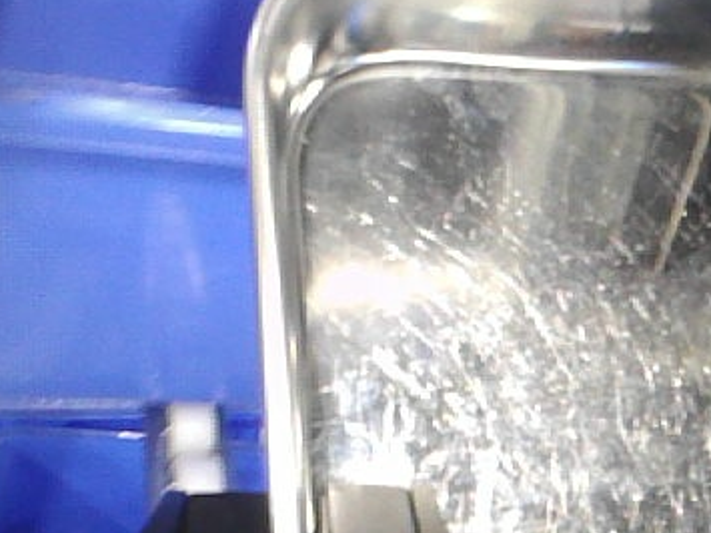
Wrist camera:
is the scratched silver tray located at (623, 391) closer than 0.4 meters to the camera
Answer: Yes
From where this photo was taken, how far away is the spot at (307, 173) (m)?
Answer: Approximately 0.196 meters
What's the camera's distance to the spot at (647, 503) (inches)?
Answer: Approximately 7.0 inches
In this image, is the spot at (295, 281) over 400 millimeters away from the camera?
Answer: No
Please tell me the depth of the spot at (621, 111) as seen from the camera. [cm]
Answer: Approximately 22.3 centimeters
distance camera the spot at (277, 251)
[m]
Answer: Approximately 0.151 meters
